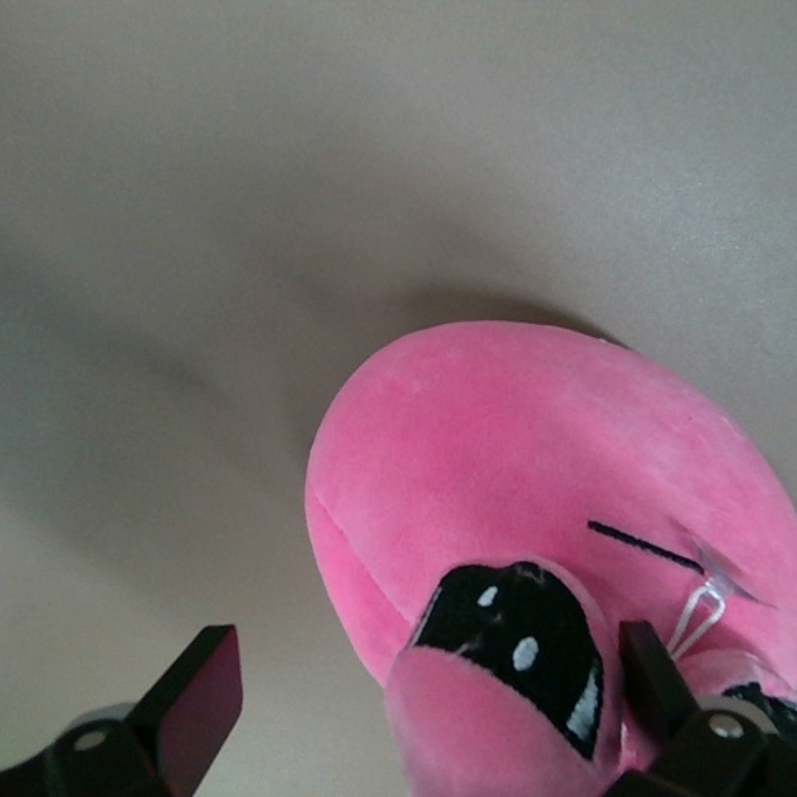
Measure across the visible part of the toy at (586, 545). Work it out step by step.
Physical size ≈ 18.5 cm
Edges: (333, 601), (789, 501)
Size in the image = √((789 - 333)² + (601 - 501)²) = 467 px
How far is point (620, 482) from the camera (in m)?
0.217
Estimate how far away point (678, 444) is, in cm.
23.0
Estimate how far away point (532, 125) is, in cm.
24.7
